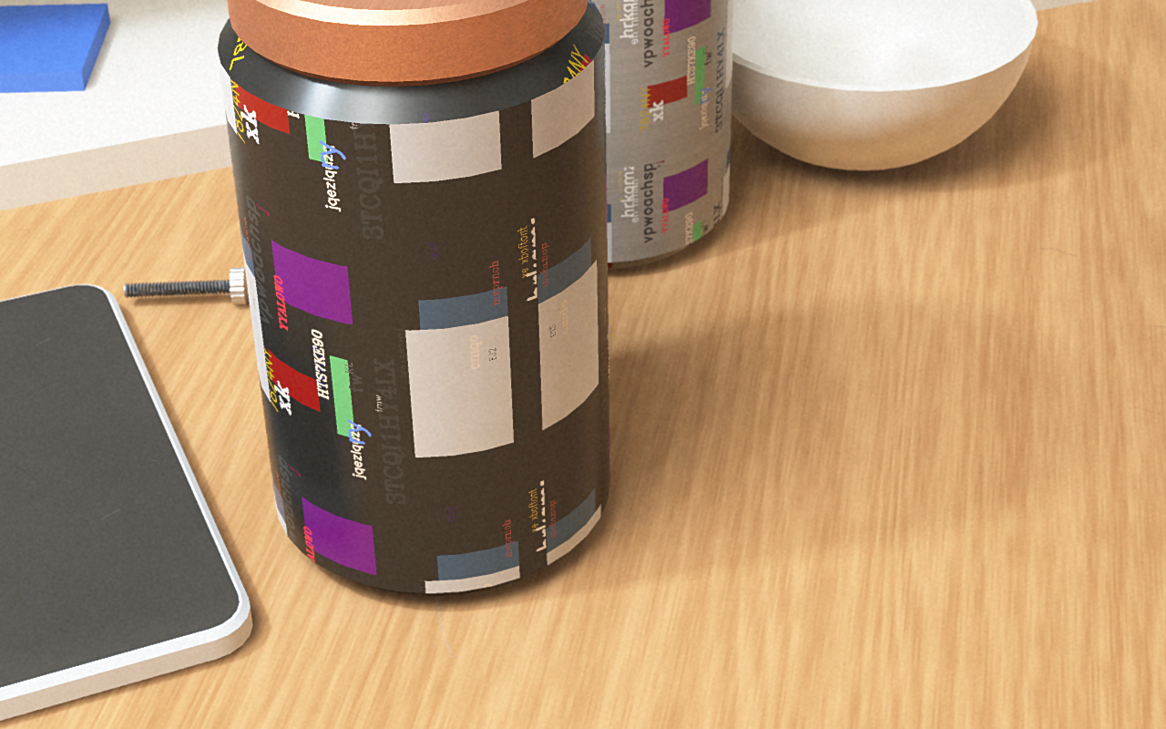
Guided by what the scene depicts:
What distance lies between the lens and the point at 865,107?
55.7 cm

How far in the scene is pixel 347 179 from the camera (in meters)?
0.387

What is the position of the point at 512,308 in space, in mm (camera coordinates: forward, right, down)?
(407, -14, -11)

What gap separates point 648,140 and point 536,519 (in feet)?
0.425

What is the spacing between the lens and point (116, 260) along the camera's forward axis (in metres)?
0.565

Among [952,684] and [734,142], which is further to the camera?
[734,142]

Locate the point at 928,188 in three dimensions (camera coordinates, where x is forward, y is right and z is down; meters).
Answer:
(0.589, 0.097, -0.049)

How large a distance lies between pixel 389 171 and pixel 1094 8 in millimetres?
369

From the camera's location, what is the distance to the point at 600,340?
1.436 feet

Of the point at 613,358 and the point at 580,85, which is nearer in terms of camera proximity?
the point at 580,85

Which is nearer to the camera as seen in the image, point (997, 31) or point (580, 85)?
point (580, 85)

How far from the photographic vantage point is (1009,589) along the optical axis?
44.9 centimetres

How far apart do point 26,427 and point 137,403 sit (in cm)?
2.6

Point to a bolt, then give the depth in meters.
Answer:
[195,287], 0.543 meters

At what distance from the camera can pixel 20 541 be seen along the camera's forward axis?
455mm

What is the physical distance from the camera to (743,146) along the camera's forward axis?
611mm

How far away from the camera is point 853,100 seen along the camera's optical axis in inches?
21.89

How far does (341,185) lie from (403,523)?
79 mm
